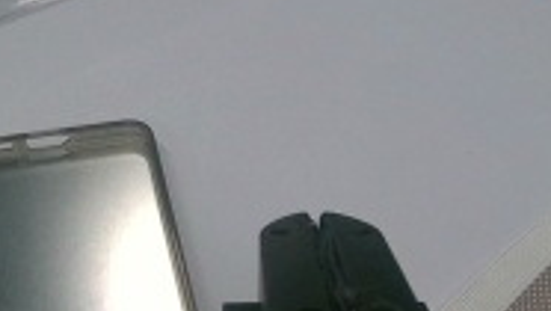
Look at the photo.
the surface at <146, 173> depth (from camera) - 23.7 cm
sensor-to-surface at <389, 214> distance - 23.2 cm
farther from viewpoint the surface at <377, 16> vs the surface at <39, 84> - The surface at <377, 16>
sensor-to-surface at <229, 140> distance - 25.3 cm
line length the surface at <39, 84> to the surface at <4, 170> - 4.9 cm
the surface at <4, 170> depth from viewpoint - 23.2 cm
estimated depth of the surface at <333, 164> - 24.8 cm
